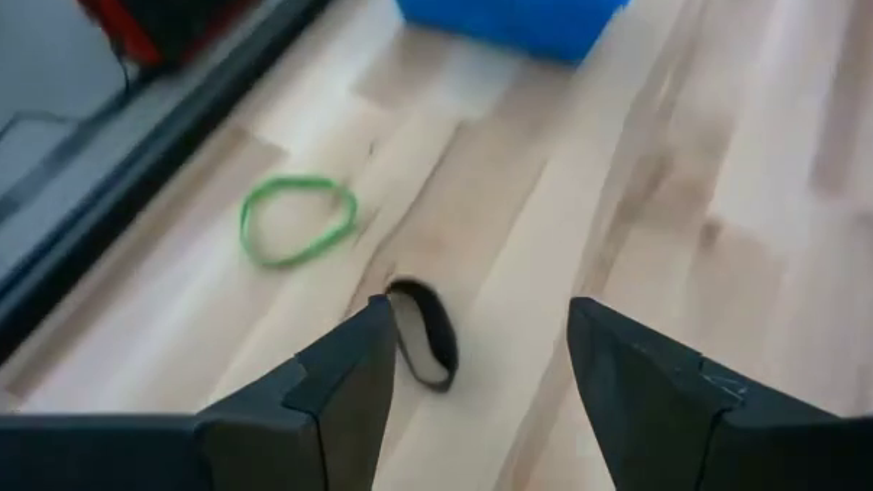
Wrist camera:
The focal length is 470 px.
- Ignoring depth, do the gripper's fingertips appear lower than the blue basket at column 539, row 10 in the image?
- Yes.
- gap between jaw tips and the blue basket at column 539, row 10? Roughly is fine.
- From the end effector fingertips to the blue basket at column 539, row 10 it is 22 cm.
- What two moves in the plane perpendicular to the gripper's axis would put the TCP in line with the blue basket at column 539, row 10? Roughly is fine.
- The alignment correction needed for the blue basket at column 539, row 10 in the gripper's frame is 4 cm right and 8 cm up.
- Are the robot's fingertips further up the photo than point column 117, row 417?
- Yes.
